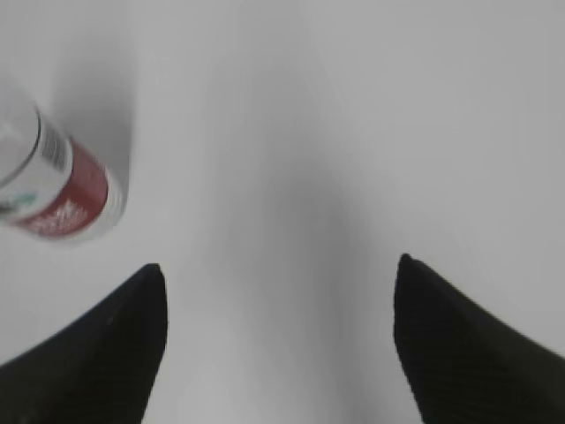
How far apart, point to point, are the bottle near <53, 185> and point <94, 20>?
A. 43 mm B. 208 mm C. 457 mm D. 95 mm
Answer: B
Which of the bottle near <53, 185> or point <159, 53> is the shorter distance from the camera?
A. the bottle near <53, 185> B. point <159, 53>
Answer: A
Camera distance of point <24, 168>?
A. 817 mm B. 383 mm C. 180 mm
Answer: C
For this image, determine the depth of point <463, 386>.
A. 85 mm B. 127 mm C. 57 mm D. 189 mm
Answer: A
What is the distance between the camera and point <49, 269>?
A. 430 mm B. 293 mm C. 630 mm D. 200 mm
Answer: B
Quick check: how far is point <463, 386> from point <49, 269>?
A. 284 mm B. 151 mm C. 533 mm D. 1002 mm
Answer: A
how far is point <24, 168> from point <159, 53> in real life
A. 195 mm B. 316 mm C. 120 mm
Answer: A
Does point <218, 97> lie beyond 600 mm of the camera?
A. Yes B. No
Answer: B
